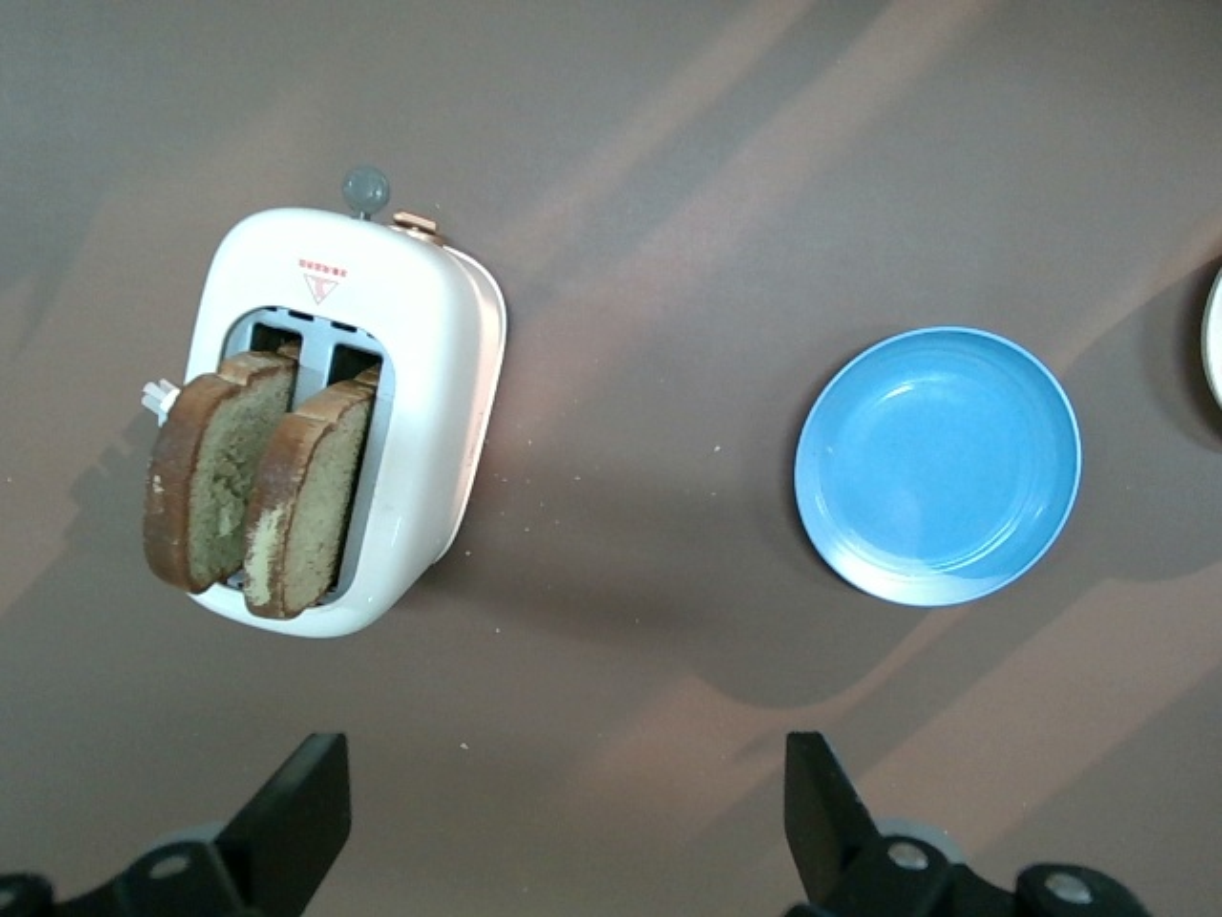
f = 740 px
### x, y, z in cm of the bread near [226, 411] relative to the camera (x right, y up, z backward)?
(-17.1, 2.4, -32.1)

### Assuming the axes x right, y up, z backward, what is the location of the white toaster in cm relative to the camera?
(-12.3, 8.6, -36.2)

